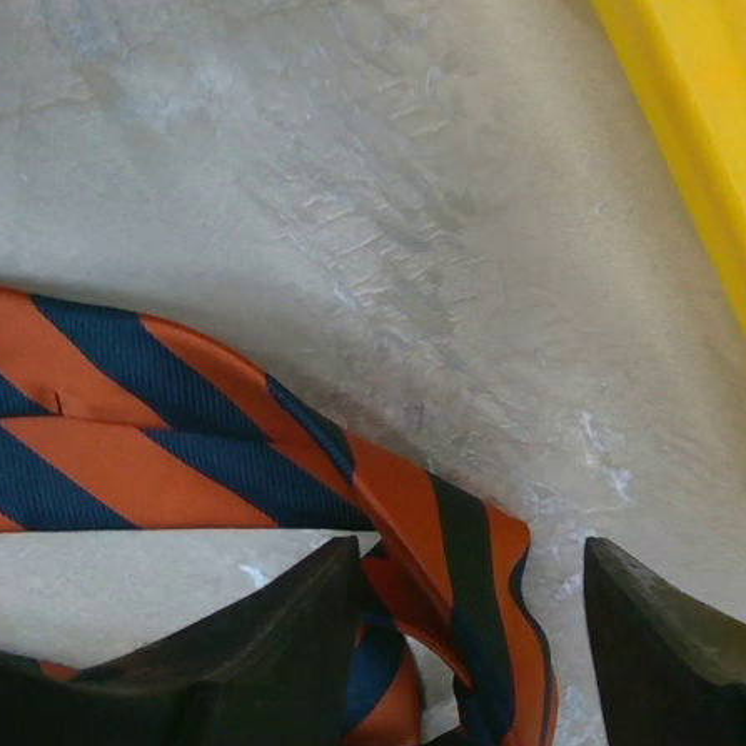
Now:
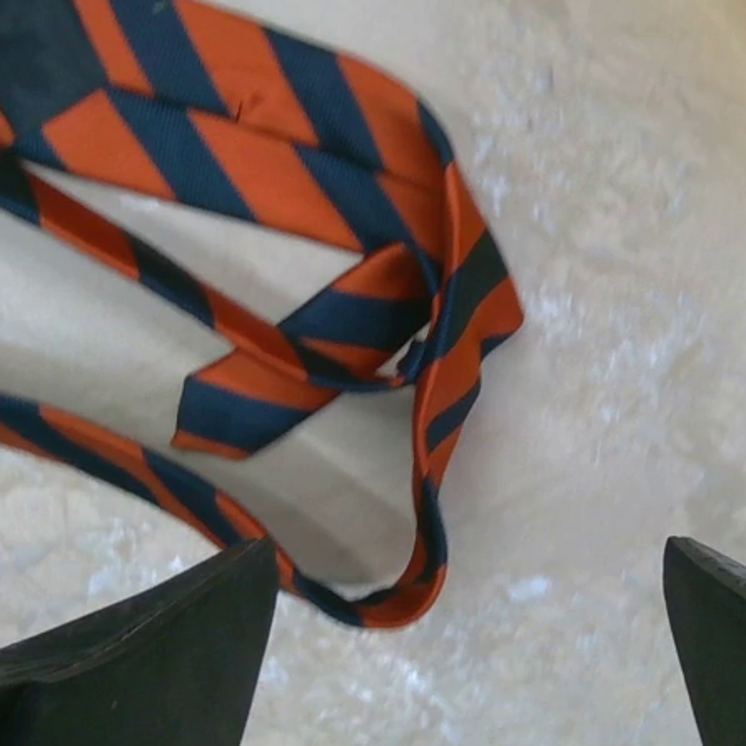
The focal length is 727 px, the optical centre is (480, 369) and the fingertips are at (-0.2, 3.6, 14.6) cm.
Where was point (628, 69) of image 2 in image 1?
[529, 406]
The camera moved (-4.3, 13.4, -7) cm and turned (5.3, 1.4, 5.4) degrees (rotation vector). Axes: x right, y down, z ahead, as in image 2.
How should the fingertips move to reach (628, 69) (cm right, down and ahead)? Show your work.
Same point in image 1: (529, 406)
Lens distortion: small
Without the rotation = (529, 406) rotated by (-5.3, -1.4, -5.4) degrees = (518, 470)
Shift in y = 470 − 69 = 401 px
Pixels from centre = 470 − 369 = 101 px
Depth = (focal length × move down − pixels from centre × move ahead) / shift = (727 × 13.4 − 101 × (-7)) / 401 = (9741.8 − (-707)) / 401 = 10448.8 / 401 = 26.1 cm
Right of the camera = (x − centre x) × depth / focal length = (628 − 480) × 26.1 / 727 = 5.3 cm
Down from the camera = (y − centre y) × depth / focal length = (69 − 369) × 26.1 / 727 = -10.8 cm
Offset = (right, down, depth) − fingertips = (5.3, -10.8, 26.1) − (-0.2, 3.6, 14.6) = (5.5, -14.4, 11.5) cm
Between the fingers? no
